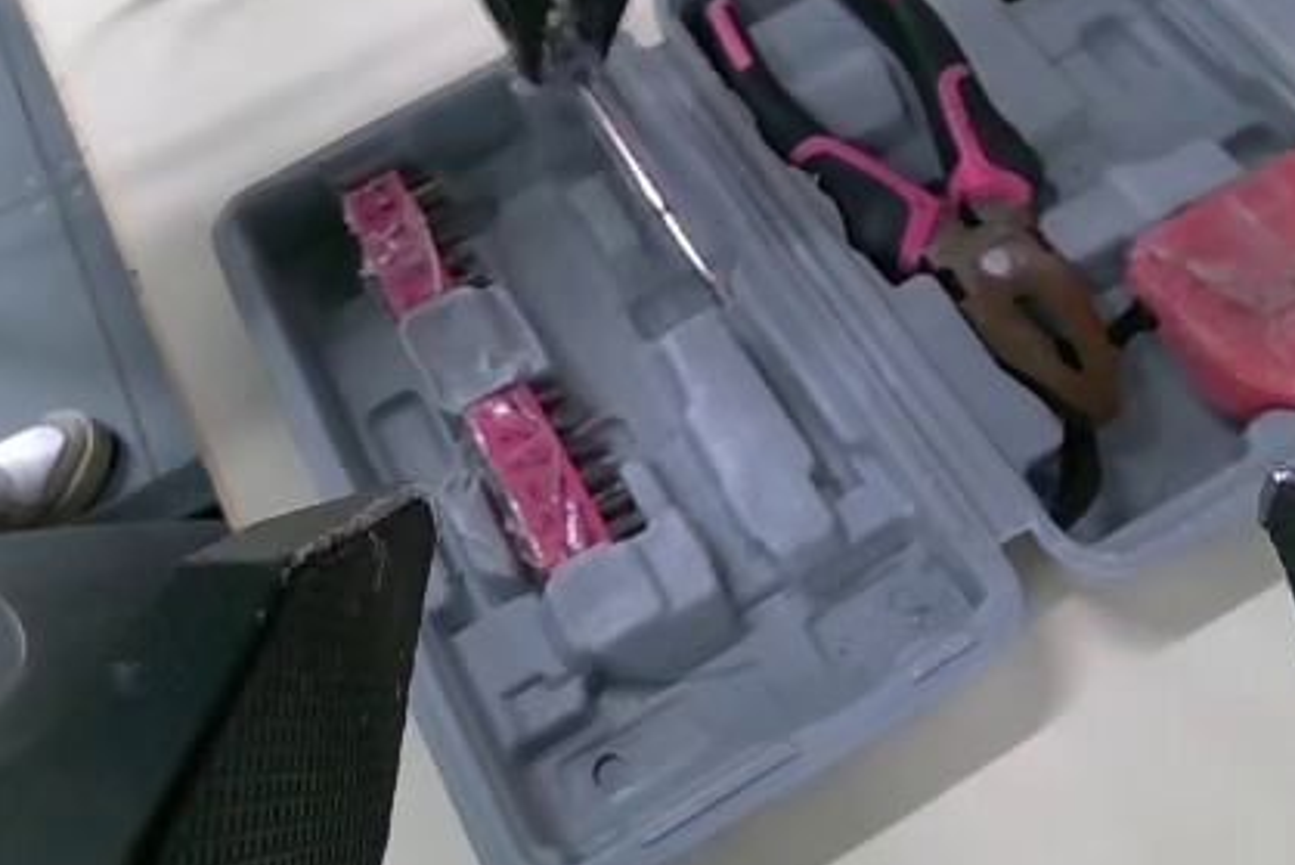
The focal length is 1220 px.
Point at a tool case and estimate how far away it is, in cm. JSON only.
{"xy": [834, 463], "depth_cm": 26.6}
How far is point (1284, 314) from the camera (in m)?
0.261
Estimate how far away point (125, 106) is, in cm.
36.6
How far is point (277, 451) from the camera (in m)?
0.305
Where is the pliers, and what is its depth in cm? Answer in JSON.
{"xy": [965, 230], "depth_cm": 28.9}
